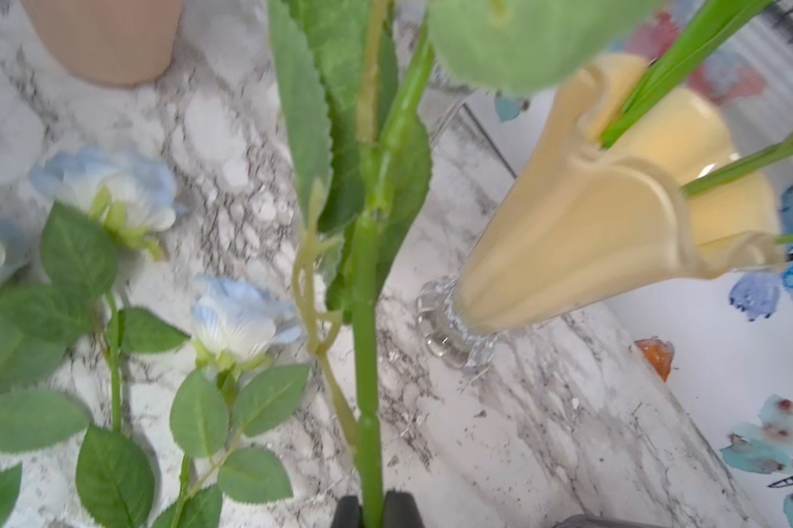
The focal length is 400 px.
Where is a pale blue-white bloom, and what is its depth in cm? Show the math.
Pixel: (240, 321)
Opposite edges: (237, 361), (252, 286)
Size in pixels = sqrt((252 - 237)^2 + (361 - 286)^2) = 76 px
Physical size: about 4.6 cm
Depth = focal length * physical size / size in pixels = 400 * 4.6 / 76 = 24.2 cm
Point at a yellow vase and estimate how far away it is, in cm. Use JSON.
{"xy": [595, 229], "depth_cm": 20.8}
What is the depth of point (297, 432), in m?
0.300
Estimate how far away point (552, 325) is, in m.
0.450
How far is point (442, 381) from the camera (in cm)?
36.3
